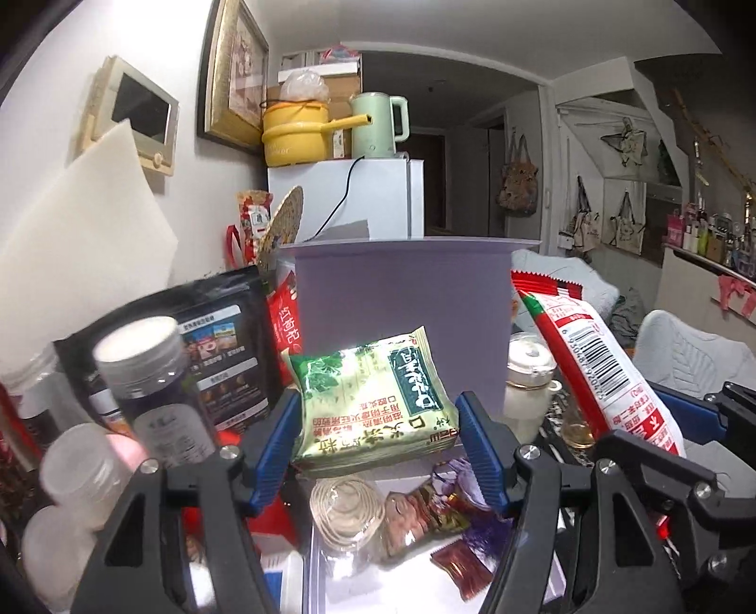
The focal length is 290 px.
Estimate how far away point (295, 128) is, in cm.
71.2
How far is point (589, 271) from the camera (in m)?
0.573
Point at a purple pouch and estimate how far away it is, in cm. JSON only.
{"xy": [482, 524], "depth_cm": 23.6}
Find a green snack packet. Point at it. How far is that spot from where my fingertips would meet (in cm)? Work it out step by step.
Where the fingertips would meet: at (375, 394), depth ≈ 13.1 cm
Green snack packet: at (373, 402), depth ≈ 11.2 cm
Ahead = object depth − fingertip depth = 11.2 − 13.1 = -1.9 cm
Right of the fingertips ≈ -0.1 cm
Down from the fingertips ≈ -0.2 cm
Straight-line distance = √(ahead² + right² + down²) = √((-1.9)² + (-0.1)² + (-0.2)²) = 1.9 cm
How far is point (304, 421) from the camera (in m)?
0.108
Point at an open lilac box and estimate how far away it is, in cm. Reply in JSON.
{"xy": [402, 321], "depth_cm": 28.4}
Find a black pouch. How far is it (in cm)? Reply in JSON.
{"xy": [222, 350], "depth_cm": 24.6}
